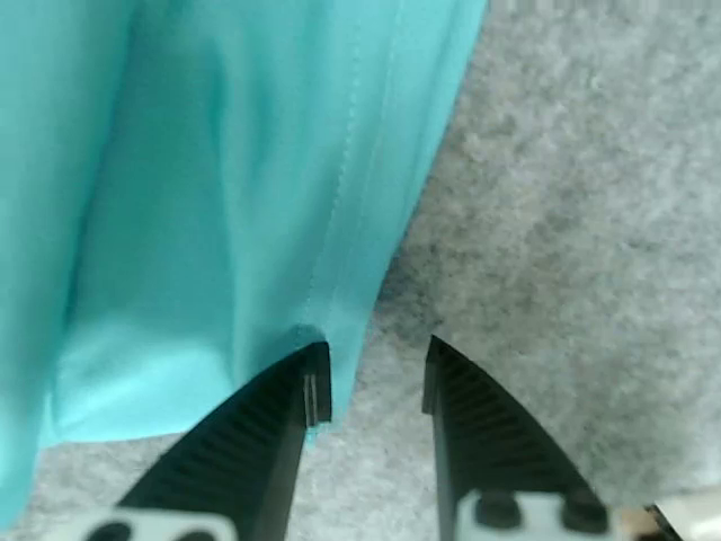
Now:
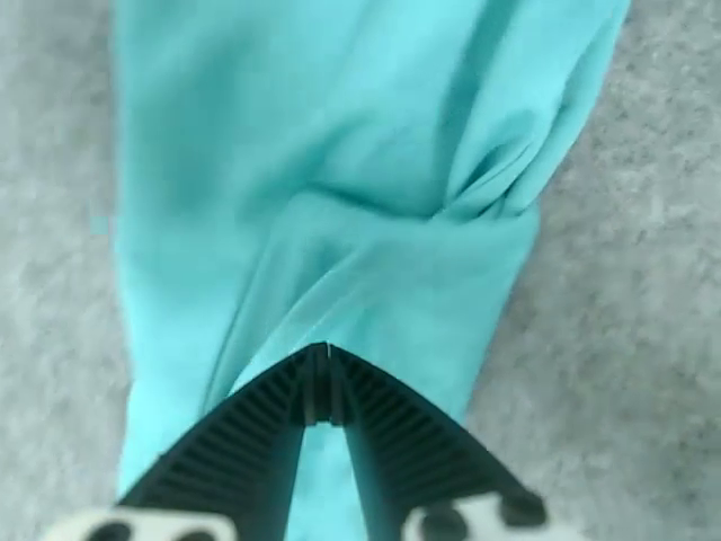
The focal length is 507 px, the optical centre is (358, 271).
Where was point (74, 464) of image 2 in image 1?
out of view
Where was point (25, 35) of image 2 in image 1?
out of view
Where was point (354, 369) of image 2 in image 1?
moved
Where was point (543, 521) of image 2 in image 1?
on the gripper
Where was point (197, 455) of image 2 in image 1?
on the gripper
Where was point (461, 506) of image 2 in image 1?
on the gripper
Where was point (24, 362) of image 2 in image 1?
out of view
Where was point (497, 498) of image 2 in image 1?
on the gripper
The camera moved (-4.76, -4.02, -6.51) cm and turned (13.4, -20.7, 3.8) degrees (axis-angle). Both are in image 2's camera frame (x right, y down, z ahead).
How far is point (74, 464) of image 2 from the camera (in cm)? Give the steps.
In image 1: out of view, so can't triangulate
Depth ≈ 21.4 cm
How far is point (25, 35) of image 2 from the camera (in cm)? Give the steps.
In image 1: out of view, so can't triangulate
Depth ≈ 16.3 cm
